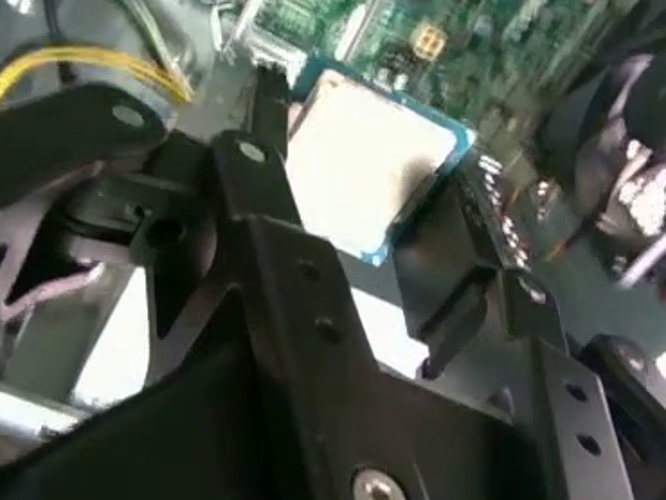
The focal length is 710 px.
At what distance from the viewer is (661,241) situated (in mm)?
195

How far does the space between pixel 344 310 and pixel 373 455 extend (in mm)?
21

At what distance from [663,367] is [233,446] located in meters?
0.17

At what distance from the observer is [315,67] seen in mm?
135

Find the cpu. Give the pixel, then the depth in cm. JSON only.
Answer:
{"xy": [359, 160], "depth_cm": 14.4}

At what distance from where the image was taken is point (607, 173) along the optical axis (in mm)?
243

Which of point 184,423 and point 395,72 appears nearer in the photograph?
point 184,423

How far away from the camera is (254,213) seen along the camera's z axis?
3.81 inches

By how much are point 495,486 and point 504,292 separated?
42mm

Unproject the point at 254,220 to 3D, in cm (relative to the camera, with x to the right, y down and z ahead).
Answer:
(-1.0, -0.4, 9.2)

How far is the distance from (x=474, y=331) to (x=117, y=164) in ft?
0.21

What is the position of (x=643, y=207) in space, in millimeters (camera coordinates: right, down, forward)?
(94, -13, 220)

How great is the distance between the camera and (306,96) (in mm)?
138

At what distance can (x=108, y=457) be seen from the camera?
0.06 metres

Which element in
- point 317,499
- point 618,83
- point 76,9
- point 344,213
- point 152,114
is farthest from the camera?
point 76,9

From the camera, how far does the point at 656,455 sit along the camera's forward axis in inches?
4.25

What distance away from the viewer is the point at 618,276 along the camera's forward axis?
205 millimetres

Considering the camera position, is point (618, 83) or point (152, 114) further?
point (618, 83)
